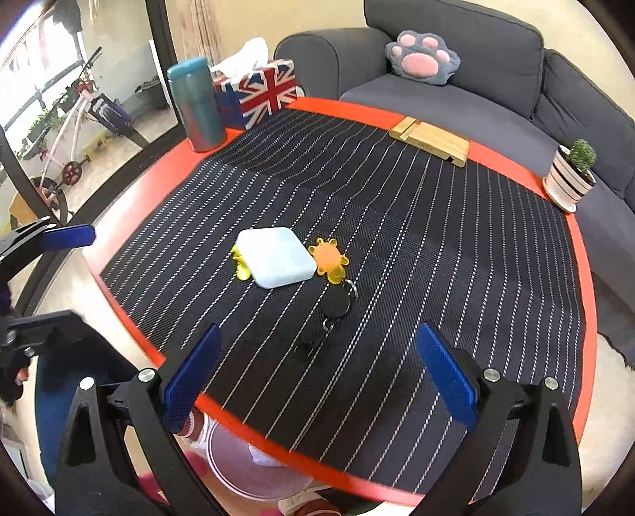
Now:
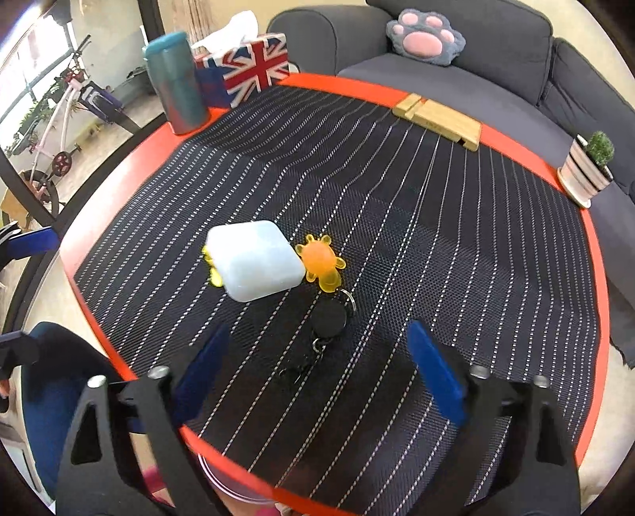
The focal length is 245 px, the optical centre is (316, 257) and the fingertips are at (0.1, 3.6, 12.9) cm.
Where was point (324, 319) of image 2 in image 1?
[332, 304]
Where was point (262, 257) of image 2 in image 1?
[283, 255]
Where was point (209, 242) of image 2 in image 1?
[238, 242]
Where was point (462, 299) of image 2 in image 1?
[446, 290]
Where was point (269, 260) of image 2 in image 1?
[289, 257]
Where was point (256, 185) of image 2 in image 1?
[274, 199]
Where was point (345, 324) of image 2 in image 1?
[349, 308]
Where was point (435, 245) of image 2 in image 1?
[422, 247]
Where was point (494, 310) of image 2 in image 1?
[476, 299]
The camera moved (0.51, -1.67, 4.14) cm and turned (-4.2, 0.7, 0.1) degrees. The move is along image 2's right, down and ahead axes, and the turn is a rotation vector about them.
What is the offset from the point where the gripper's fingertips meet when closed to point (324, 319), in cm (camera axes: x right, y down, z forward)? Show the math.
Match in image 1: (332, 304)
Lens distortion: small
Corrected for the turn = (332, 304) rotated by (4.2, -0.7, -0.1) degrees = (329, 286)
Disparity in y = 286 - 319 = -33 px
Pixels from centre = 286 - 257 = 29 px
Depth = (focal length × move down - pixels from centre × move ahead) / disparity = (245 × (-1.67) - 29 × 4.14) / (-33) = (-409.15 - 120.06) / (-33) = -529.21 / (-33) = 16.0 cm
Right of the camera ≈ 0.5 cm
Down from the camera ≈ 4.2 cm
From the fingertips = (right, down, depth) - fingertips = (0.5, 4.2, 16.0) - (0.1, 3.6, 12.9) = (0.4, 0.6, 3.1) cm
Between the fingers? no
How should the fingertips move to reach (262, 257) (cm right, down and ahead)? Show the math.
Match in image 1: (283, 255)
Lens distortion: small
Corrected for the turn = (283, 255) rotated by (4.2, -0.7, -0.1) degrees = (280, 237)
Disparity in y = 237 - 257 = -20 px
Pixels from centre = 237 - 257 = -20 px
Depth = (focal length × move down - pixels from centre × move ahead) / disparity = (245 × (-1.67) - (-20) × 4.14) / (-20) = (-409.15 - (-82.8)) / (-20) = -326.35 / (-20) = 16.3 cm
Right of the camera = (x - centre x) × depth / focal length = (262 - 316) × 16.3 / 245 = -3.6 cm
Down from the camera = (y - centre y) × depth / focal length = (257 - 257) × 16.3 / 245 = 0.0 cm
From the fingertips = (right, down, depth) - fingertips = (-3.6, 0.0, 16.3) - (0.1, 3.6, 12.9) = (-3.7, -3.6, 3.4) cm
Between the fingers? no
